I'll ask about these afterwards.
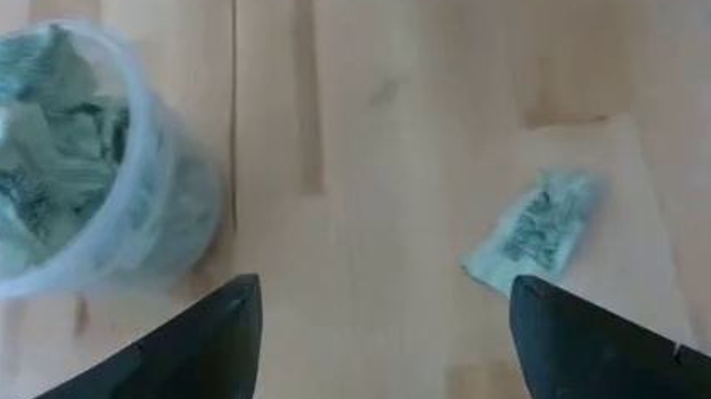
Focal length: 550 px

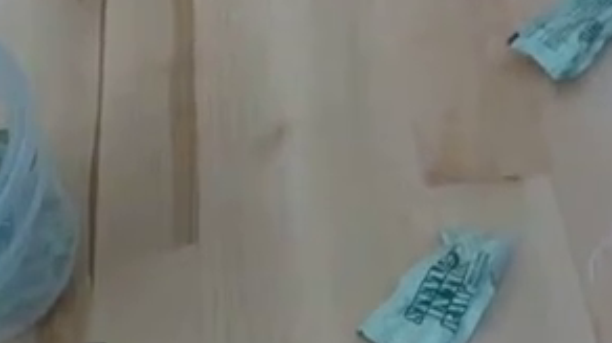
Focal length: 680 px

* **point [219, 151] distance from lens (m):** 0.28
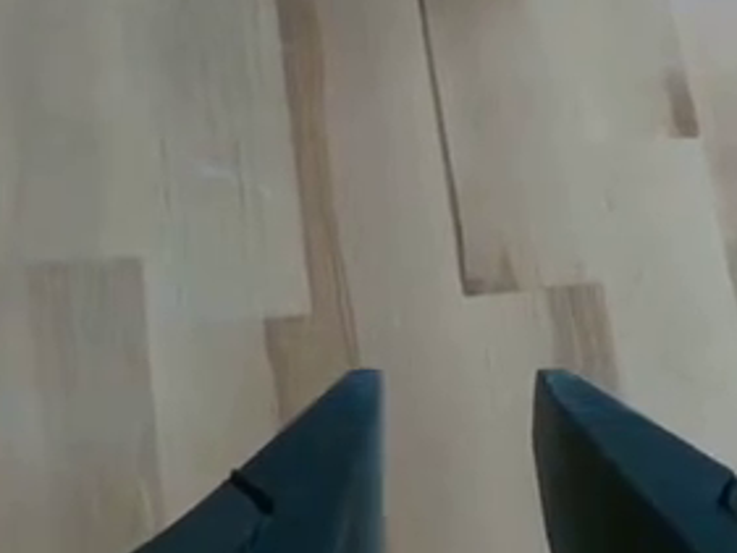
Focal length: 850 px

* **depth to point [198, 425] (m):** 0.22
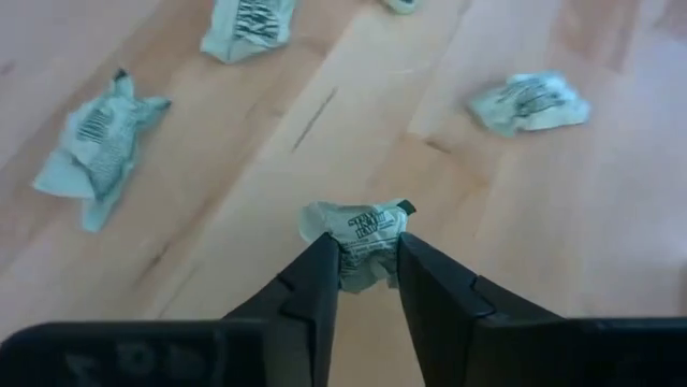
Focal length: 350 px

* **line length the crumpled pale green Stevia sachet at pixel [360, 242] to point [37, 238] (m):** 0.11
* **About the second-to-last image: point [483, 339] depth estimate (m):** 0.24
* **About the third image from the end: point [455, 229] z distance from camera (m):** 0.26
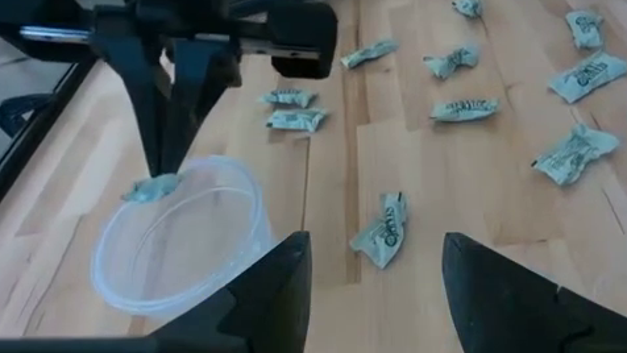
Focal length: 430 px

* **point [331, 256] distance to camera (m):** 0.30
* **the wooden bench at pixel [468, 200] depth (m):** 0.30
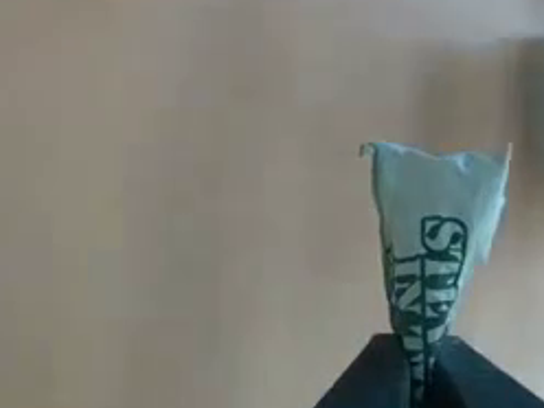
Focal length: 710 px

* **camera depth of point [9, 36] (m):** 0.16
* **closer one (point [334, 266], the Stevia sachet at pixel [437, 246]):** Stevia sachet at pixel [437, 246]
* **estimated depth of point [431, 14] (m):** 0.23
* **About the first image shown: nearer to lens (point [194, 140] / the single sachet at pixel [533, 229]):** single sachet at pixel [533, 229]
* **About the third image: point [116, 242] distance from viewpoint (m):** 0.23
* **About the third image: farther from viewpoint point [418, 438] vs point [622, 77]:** point [622, 77]
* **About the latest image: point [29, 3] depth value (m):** 0.16
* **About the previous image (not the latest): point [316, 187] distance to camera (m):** 0.35
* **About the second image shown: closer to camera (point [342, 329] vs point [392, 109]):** point [342, 329]
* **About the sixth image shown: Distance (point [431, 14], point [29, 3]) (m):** 0.13
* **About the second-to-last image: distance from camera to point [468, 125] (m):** 0.34
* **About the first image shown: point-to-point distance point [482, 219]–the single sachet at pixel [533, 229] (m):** 0.02
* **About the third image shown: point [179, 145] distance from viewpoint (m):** 0.24
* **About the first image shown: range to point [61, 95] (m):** 0.20
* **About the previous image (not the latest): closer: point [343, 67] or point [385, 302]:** point [385, 302]
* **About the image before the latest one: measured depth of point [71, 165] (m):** 0.49
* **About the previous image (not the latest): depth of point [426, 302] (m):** 0.26
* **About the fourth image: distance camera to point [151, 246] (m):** 0.12
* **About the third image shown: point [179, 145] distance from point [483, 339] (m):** 0.10
